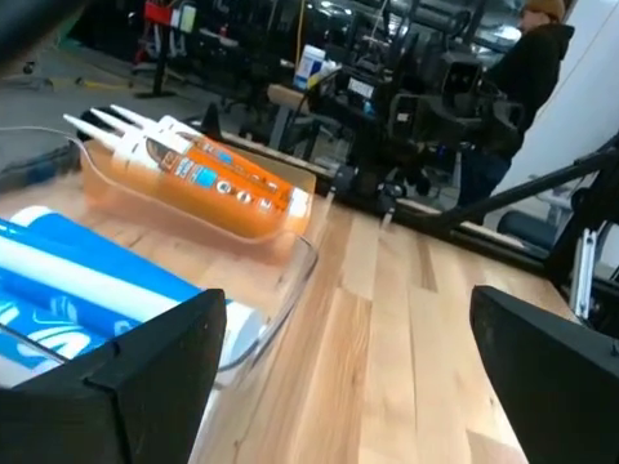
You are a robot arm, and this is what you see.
Which object, point [595, 337] or point [79, 80], has more distance to the camera?
Answer:
point [79, 80]
Which lies at the greater depth: point [231, 23] or point [80, 344]?
Answer:
point [231, 23]
Which one's further back, point [467, 231] or point [513, 303]?
Answer:
point [467, 231]
Distance of point [204, 321] from the lens? Measure in centimetres.
Answer:
9.0
Roughly how far is point [79, 80] from point [204, 321] in the actual scene? Measure in centimetres.
Answer:
511.8
